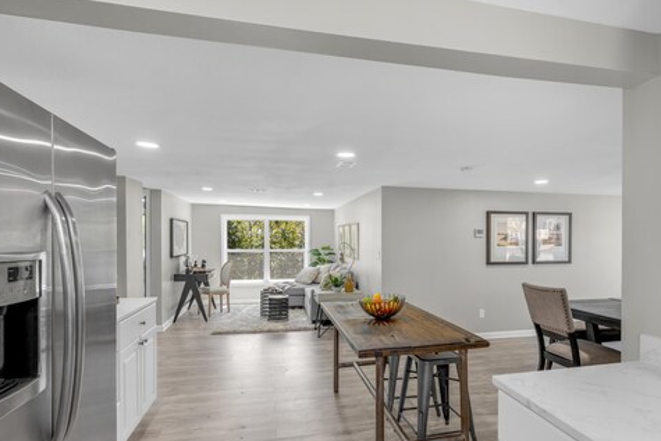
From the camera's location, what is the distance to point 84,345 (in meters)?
1.23

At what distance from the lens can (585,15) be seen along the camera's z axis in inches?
54.9

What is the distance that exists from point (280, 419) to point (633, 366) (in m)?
2.42

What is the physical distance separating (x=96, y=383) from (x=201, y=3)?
4.29ft

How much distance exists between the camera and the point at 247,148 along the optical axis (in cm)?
346

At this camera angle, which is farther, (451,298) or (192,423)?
(451,298)

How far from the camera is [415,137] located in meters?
2.97

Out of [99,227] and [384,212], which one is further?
[384,212]

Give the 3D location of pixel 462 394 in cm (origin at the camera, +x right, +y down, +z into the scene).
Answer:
(77, 101, 217)

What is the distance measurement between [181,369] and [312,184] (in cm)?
274

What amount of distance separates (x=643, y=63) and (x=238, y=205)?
7.98m

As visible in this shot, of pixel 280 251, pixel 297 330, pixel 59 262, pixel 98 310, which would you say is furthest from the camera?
pixel 280 251

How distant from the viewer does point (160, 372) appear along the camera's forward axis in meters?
4.19

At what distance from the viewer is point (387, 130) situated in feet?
9.26

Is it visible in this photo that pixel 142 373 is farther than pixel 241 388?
No

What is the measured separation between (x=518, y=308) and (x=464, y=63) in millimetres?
5138

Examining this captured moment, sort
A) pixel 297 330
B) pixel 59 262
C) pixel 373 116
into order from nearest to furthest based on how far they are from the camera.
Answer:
1. pixel 59 262
2. pixel 373 116
3. pixel 297 330

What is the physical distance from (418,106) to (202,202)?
22.0 feet

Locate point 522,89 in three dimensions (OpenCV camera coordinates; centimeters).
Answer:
(103, -69, 207)

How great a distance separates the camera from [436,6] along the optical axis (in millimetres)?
1327

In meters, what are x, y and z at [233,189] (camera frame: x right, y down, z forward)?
(-1.45, -0.45, 6.22)

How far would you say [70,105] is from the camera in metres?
2.49

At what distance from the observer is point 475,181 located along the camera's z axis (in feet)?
16.1
